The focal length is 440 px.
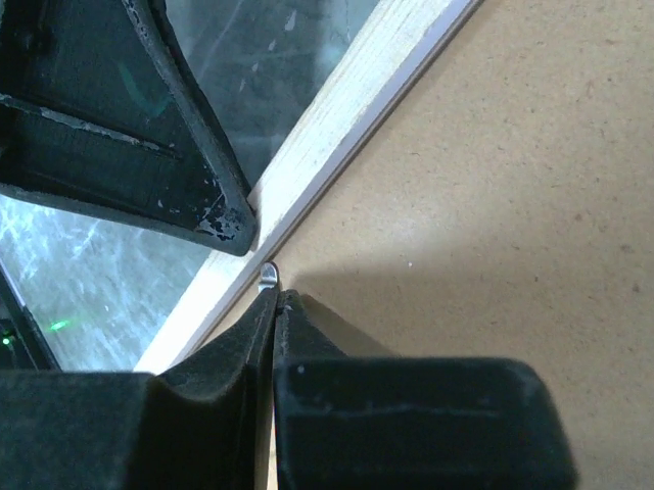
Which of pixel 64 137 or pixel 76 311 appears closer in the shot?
pixel 64 137

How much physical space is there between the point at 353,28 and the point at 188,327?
12.7cm

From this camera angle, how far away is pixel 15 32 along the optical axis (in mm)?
101

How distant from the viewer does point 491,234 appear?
108 mm

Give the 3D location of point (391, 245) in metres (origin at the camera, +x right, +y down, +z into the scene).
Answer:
(0.018, 0.000, 0.125)

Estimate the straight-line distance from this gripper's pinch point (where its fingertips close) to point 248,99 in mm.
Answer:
75

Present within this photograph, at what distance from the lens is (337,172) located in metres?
0.130

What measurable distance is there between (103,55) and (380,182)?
0.080 meters

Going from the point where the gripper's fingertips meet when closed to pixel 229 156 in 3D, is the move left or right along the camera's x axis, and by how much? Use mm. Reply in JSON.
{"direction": "left", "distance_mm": 20}

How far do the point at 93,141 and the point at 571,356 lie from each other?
13.0cm

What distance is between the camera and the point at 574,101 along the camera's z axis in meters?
0.093

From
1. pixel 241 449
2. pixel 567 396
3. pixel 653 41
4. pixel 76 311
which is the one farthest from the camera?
pixel 76 311

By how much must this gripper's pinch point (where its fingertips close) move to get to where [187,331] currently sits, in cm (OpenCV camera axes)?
(-4.2, 1.8, 3.2)

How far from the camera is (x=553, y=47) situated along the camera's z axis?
94 mm

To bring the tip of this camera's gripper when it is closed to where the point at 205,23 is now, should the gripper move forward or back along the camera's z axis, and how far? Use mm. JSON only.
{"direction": "forward", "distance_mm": 20}

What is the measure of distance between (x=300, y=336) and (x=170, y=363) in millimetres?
119

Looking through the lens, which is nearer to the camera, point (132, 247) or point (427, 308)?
point (427, 308)

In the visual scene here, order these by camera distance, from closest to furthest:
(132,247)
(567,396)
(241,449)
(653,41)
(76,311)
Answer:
(241,449) < (653,41) < (567,396) < (132,247) < (76,311)

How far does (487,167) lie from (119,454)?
9.8 cm

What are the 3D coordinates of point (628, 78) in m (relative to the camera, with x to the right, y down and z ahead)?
(0.057, -0.032, 0.088)

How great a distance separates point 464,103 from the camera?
0.107 metres

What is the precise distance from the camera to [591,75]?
0.091 meters

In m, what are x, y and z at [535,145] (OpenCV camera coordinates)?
(0.045, -0.022, 0.099)

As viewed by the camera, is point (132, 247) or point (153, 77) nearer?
point (153, 77)

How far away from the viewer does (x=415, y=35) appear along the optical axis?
0.337 ft

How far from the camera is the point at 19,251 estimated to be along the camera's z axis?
0.354 metres

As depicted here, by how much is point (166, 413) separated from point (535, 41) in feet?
0.328
